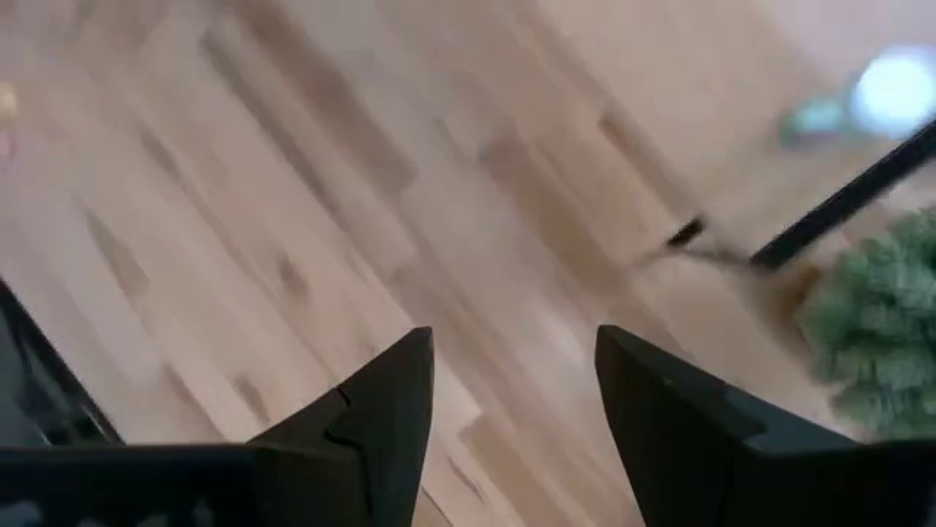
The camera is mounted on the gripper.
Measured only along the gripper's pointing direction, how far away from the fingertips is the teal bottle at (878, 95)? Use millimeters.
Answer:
About 275 millimeters, forward only.
